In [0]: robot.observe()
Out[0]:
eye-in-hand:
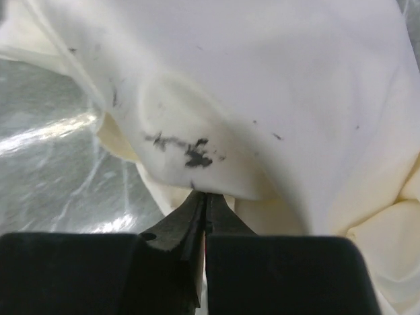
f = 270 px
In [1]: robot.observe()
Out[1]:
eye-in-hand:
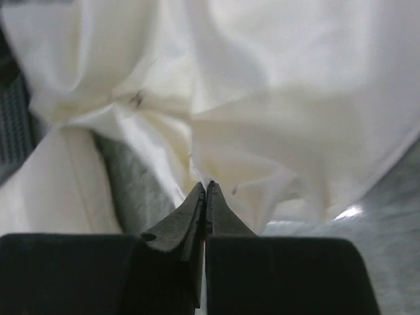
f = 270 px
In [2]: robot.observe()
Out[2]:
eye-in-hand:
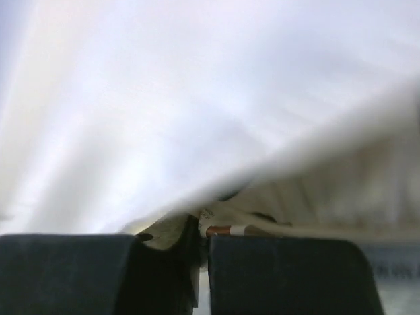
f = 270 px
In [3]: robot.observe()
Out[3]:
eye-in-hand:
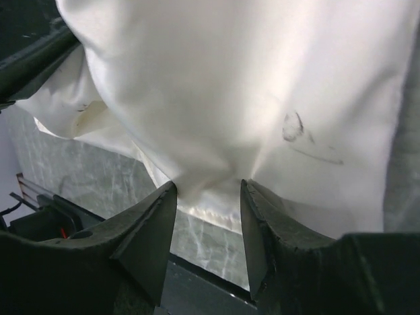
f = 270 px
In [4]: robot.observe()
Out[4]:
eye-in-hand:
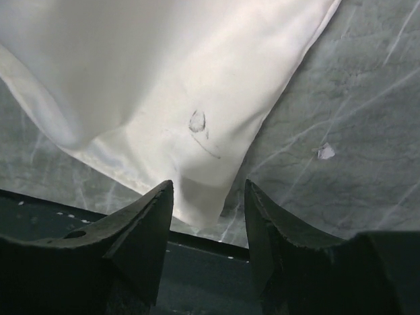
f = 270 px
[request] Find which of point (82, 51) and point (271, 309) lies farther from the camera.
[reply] Point (82, 51)
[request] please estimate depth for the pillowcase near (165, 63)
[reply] Around 15.1 cm
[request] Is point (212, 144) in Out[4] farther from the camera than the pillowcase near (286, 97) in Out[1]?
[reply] No
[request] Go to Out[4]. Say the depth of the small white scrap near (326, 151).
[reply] Around 14.0 cm
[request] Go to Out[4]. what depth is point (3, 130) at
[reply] Around 21.0 cm
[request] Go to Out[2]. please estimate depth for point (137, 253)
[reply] Around 3.6 cm
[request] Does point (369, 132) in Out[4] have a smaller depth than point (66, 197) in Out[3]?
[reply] Yes
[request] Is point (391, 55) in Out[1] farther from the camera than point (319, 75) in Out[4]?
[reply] Yes
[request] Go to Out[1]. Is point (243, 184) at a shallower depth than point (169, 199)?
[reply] Yes
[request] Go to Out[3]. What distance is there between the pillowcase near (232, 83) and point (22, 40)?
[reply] Around 10.1 cm
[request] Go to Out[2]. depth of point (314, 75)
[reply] Around 18.9 cm
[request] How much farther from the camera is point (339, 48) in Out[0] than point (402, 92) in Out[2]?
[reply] 3.5 cm
